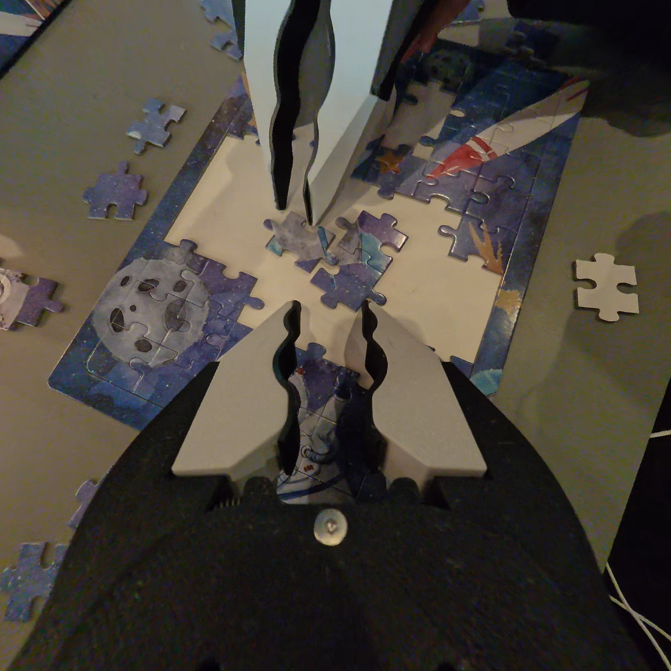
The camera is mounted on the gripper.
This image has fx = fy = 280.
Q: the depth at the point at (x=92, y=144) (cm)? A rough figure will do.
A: 18
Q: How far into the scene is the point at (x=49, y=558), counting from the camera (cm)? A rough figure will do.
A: 13
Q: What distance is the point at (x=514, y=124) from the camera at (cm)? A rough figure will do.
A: 18
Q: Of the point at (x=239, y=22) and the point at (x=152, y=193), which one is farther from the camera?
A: point at (x=152, y=193)
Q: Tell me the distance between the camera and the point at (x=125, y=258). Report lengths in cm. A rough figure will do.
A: 16
